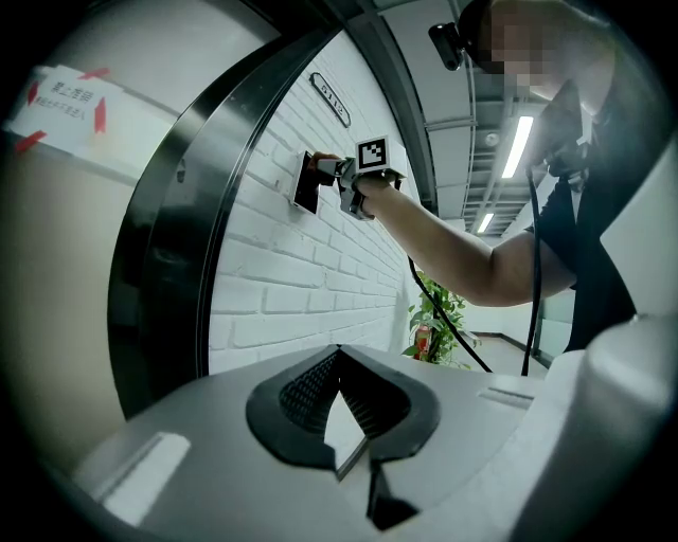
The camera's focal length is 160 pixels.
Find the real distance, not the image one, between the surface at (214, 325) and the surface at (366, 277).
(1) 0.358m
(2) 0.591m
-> (2)
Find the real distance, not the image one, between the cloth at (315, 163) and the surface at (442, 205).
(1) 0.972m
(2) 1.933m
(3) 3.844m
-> (3)
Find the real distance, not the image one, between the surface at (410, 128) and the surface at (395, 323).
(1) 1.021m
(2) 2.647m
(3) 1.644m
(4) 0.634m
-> (2)
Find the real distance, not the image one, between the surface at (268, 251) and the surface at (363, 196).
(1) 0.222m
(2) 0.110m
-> (1)
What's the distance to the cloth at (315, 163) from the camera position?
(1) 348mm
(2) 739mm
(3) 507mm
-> (1)
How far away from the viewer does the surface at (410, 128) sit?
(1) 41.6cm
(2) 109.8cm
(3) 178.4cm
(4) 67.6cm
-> (3)
